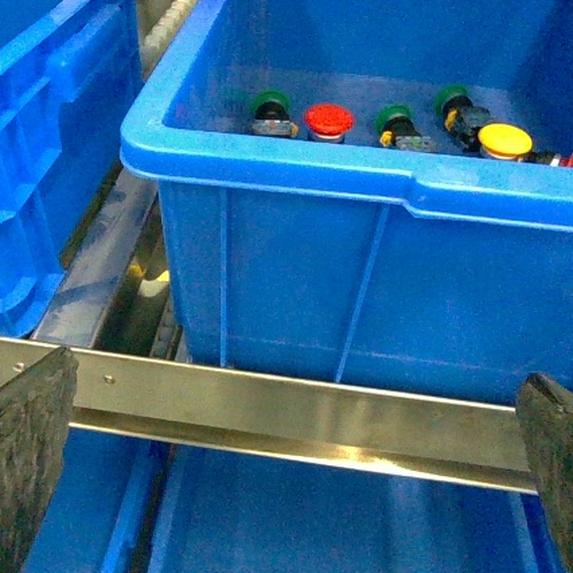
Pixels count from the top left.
Prompt: quick check: the red button at column 326, row 119 left or right of the tool tip
[a] left
[b] right
Response: b

Prompt: Measured only along the gripper's pointing direction, how far away from the fingertips is the red button at column 326, row 119?
[a] 373 millimetres
[b] 232 millimetres
Response: a

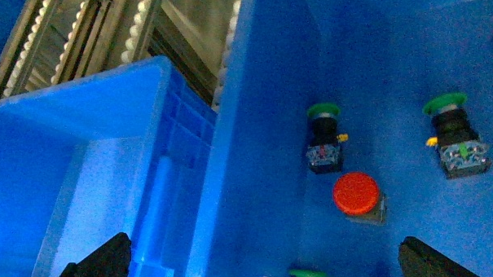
Prompt: quick check: the red button left or right of the tool tip
[a] left
[b] right
Response: b

Prompt: Measured only along the gripper's pointing direction, how far away from the fingertips is the red button?
[a] 689 millimetres
[b] 327 millimetres
[c] 156 millimetres
Response: c

